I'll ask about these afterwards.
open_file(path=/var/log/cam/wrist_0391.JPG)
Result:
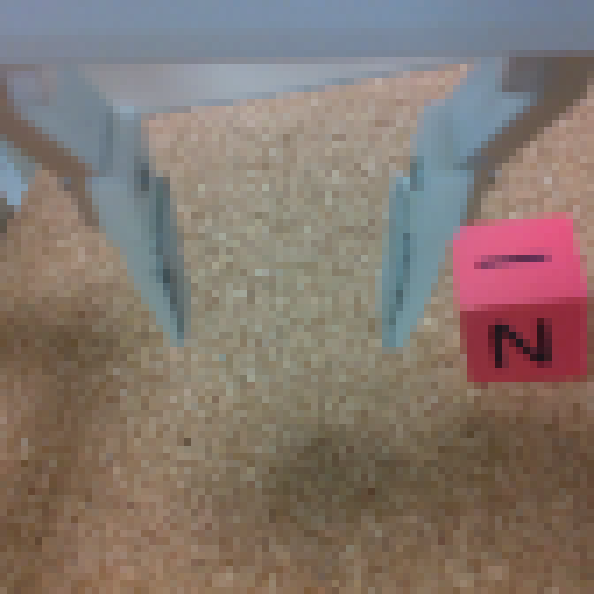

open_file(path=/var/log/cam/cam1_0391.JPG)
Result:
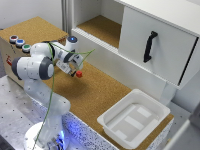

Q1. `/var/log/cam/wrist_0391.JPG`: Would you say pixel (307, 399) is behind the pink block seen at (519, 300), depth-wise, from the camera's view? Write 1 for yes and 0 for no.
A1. 1

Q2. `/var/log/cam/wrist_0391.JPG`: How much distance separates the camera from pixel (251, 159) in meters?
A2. 0.340

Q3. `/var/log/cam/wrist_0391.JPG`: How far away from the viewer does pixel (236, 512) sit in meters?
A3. 0.221

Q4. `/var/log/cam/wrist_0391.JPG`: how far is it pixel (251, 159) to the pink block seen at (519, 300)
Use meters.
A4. 0.170

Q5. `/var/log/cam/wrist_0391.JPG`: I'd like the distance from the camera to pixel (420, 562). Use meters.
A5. 0.198

